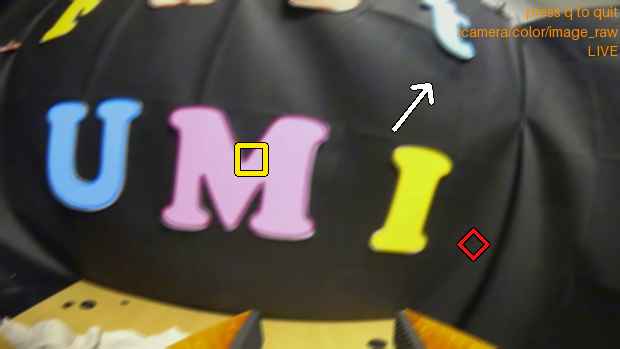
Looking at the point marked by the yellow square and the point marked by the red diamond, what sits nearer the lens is the point marked by the yellow square.
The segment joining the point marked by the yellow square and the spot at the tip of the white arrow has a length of 528mm.
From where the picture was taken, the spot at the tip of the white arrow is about 659mm away.
